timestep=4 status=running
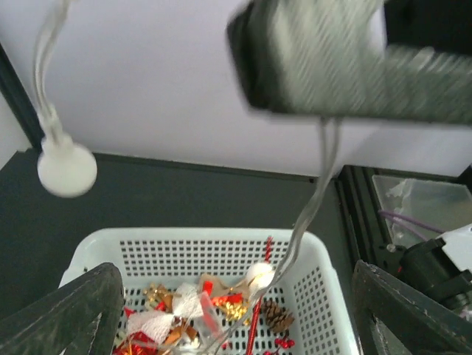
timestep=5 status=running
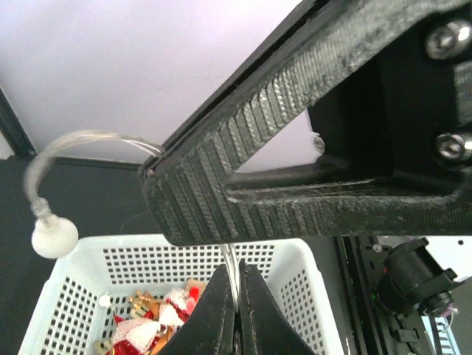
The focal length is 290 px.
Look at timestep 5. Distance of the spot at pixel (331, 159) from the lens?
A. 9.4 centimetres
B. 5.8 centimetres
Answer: A.
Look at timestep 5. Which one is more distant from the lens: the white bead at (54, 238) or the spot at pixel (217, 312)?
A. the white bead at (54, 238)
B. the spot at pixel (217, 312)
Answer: A.
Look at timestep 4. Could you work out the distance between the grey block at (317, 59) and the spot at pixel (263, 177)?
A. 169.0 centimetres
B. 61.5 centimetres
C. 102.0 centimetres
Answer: B.
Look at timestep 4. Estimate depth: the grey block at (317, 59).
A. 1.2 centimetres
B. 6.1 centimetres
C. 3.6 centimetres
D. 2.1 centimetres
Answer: C.
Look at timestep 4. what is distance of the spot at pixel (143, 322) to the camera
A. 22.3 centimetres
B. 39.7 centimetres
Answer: B.
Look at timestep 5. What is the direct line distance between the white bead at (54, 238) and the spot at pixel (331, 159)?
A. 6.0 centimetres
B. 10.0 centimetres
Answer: B.
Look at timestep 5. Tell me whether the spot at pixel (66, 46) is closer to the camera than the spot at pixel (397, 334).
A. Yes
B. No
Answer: B.
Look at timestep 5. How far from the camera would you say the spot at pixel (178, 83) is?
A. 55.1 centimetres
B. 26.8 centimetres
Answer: A.
